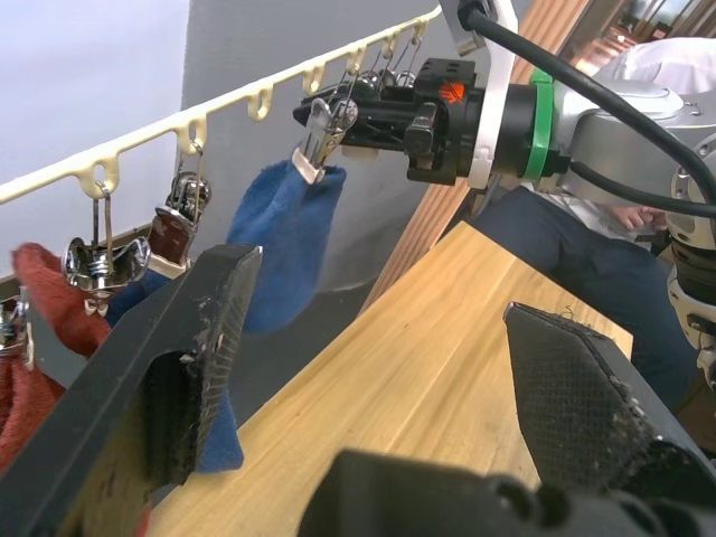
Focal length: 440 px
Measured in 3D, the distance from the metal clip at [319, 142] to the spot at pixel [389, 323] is 258mm.
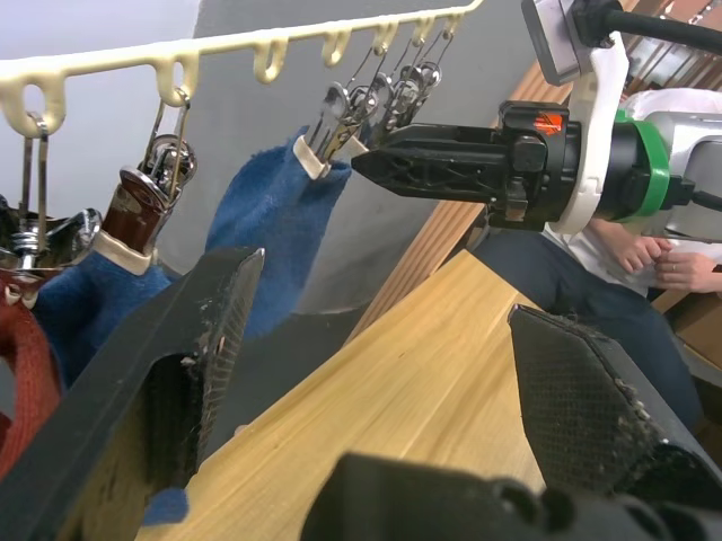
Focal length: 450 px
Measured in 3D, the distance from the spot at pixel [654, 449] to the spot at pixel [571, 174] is 176mm.
